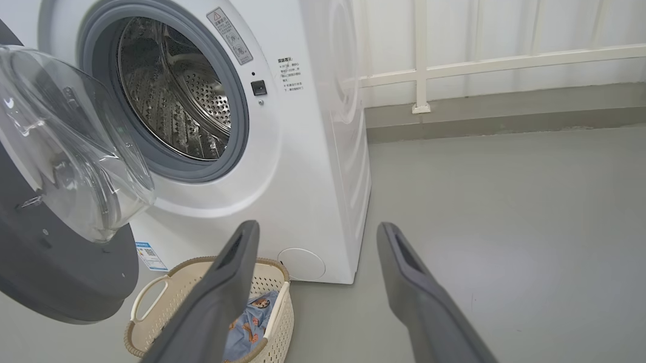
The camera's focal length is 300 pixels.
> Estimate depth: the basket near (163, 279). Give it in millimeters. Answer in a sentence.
The distance between the lens and the basket near (163, 279) is 582 millimeters.
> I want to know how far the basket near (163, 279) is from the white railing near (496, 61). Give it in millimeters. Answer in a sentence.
The real-world distance between the basket near (163, 279) and the white railing near (496, 61) is approximately 1219 millimeters.
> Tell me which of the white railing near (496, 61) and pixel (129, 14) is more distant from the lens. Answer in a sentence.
Checking the white railing near (496, 61) against pixel (129, 14), the farther from the camera turns out to be the white railing near (496, 61).
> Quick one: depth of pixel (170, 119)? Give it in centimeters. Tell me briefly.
Pixel (170, 119) has a depth from the camera of 67.3 centimeters.
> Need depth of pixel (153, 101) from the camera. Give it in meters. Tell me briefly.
The range from the camera to pixel (153, 101) is 0.639 meters.
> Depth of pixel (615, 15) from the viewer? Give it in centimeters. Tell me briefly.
The depth of pixel (615, 15) is 93.0 centimeters.
